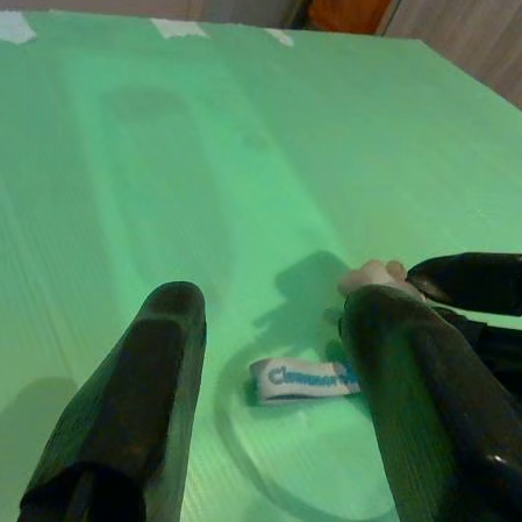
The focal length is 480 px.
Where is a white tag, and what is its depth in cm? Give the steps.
Pixel: (285, 379)
Edges: (302, 360), (307, 398)
Span in pixels = sqrt((307 - 302)^2 + (398 - 360)^2) = 38 px
Physical span: about 1.5 cm
Depth = focal length * physical span / span in pixels = 480 * 1.5 / 38 = 18.9 cm
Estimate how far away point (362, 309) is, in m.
0.094
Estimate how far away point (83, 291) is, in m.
0.200
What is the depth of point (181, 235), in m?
0.242
